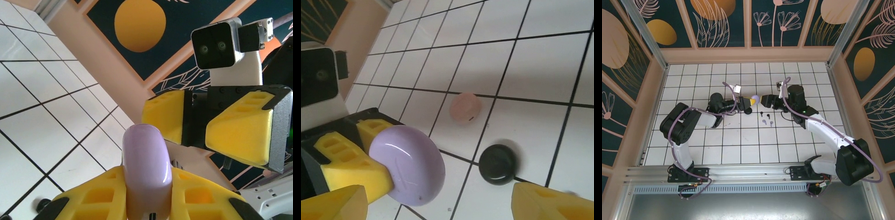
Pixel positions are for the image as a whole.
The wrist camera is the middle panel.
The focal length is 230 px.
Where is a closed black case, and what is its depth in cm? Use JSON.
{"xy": [498, 164], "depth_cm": 26.9}
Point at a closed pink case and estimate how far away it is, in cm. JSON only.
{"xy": [464, 108], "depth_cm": 33.9}
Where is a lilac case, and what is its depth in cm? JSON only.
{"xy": [408, 164], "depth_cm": 11.9}
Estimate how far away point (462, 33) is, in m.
0.448
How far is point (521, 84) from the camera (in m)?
0.315
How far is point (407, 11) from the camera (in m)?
0.663
